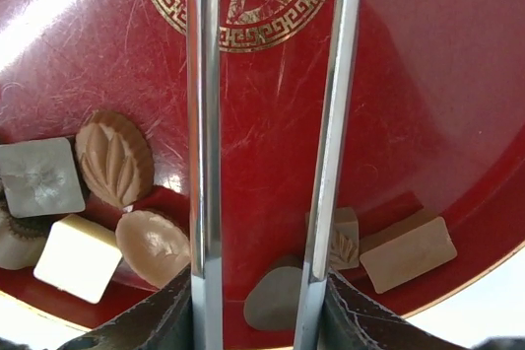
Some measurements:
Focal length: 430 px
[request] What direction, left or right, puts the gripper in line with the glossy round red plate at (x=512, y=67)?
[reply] right
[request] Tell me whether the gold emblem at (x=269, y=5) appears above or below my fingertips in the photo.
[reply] above
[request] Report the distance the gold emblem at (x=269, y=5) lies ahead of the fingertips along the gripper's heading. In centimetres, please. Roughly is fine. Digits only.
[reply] 7
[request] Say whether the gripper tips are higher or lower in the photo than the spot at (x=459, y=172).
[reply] lower
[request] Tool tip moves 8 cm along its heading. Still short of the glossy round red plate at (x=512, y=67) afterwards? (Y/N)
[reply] N
